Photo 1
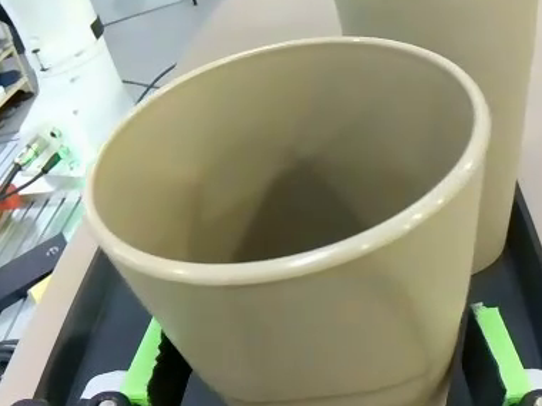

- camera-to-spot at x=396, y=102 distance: 11.9 cm
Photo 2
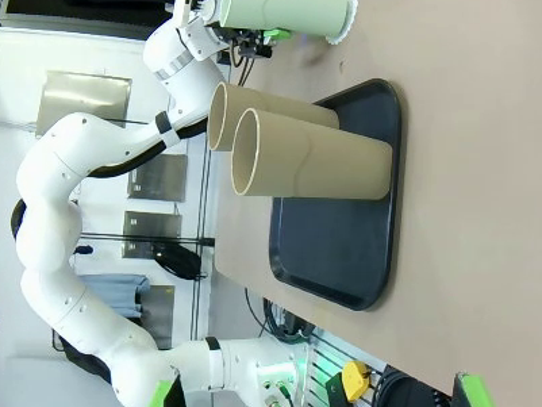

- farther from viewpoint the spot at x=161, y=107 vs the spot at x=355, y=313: the spot at x=161, y=107
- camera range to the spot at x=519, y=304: 33.4 cm
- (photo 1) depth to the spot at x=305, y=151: 14.0 cm
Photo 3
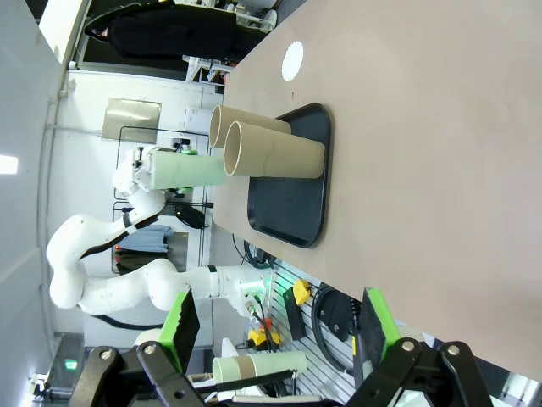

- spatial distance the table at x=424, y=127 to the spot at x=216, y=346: 496.9 cm
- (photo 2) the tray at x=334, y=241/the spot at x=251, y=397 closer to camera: the tray at x=334, y=241
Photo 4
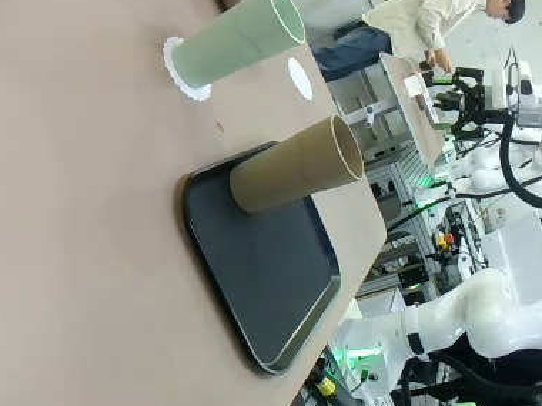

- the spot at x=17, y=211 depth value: 37.7 cm
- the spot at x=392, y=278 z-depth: 278.8 cm
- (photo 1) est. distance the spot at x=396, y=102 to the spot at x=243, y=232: 5.8 cm
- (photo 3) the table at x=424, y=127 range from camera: 32.9 cm
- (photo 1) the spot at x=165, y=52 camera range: 317.2 cm
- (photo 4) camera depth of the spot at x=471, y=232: 297.0 cm
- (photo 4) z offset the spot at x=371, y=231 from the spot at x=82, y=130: 66.0 cm
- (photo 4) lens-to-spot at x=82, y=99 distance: 48.3 cm
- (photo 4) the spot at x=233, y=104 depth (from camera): 75.9 cm
